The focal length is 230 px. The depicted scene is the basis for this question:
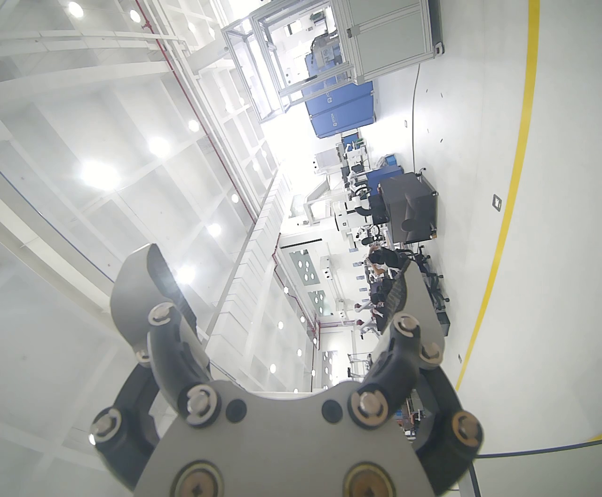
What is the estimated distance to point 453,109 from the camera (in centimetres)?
185.6

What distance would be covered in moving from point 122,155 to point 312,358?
25.150 ft

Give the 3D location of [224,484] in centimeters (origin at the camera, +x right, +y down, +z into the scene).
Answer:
(-1.7, 6.2, 5.6)

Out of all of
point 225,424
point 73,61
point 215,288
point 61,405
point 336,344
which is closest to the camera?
point 225,424

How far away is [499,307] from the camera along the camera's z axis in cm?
175.3

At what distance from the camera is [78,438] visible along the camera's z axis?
215.4cm

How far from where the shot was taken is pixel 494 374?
2018mm

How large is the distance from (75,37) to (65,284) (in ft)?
11.495

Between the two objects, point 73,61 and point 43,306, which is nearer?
point 43,306

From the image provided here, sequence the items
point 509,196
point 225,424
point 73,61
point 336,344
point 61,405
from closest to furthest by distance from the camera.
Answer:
point 225,424 < point 509,196 < point 61,405 < point 73,61 < point 336,344

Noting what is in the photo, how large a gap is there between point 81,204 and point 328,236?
5.245 metres

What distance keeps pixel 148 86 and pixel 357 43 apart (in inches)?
187.80

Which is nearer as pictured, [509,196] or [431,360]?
[431,360]

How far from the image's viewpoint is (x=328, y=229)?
619.2 centimetres

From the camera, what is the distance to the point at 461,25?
1.376 metres

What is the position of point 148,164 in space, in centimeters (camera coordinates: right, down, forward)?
(-261.2, -159.8, 408.4)

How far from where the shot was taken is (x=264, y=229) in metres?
6.754

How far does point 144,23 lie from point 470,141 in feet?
21.864

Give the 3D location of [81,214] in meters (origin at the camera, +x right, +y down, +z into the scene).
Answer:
(-2.750, -0.477, 2.836)

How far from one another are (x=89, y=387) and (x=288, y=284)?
5.389 meters

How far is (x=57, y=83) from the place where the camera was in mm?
2548

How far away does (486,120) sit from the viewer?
4.706ft

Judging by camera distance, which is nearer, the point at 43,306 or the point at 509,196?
the point at 509,196
